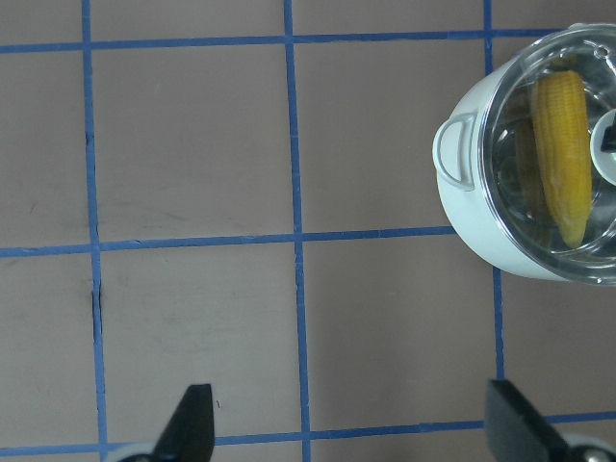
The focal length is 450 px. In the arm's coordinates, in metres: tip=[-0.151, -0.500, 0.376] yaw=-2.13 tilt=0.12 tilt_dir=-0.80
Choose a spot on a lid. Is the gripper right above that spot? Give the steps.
Lid: at (549, 127)
Going straight down, the gripper lands at: (312, 284)
Error right in the picture ≈ 0.243 m
Error up in the picture ≈ 0.169 m
Picture right, in the arm's axes = (cos(yaw), sin(yaw)) = (cos(-2.13), sin(-2.13)) = (-0.531, -0.848)
Picture up, in the arm's axes = (-sin(yaw), cos(yaw)) = (0.848, -0.531)
Move = error right · picture right + error up · picture up = 0.243 · (-0.531, -0.848) + 0.169 · (0.848, -0.531) = (0.014, -0.296) m
Target = tip + move = (-0.151, -0.500) + (0.014, -0.296) = (-0.137, -0.796) m
Length of the move = √(0.014² + (-0.296)²) = 0.296 m
Lined up (within 0.02 m)? 0.296 ≥ 0.02, so no
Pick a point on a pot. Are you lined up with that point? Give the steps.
Pot: at (499, 218)
Going straight down, the gripper lands at: (312, 284)
Error right in the picture ≈ 0.170 m
Error up in the picture ≈ 0.073 m
Picture right, in the arm's axes = (cos(yaw), sin(yaw)) = (cos(-2.13), sin(-2.13)) = (-0.531, -0.848)
Picture up, in the arm's axes = (-sin(yaw), cos(yaw)) = (0.848, -0.531)
Move = error right · picture right + error up · picture up = 0.170 · (-0.531, -0.848) + 0.073 · (0.848, -0.531) = (-0.028, -0.183) m
Target = tip + move = (-0.151, -0.500) + (-0.028, -0.183) = (-0.179, -0.683) m
Length of the move = √((-0.028)² + (-0.183)²) = 0.185 m
Lined up (within 0.02 m)? 0.185 ≥ 0.02, so no
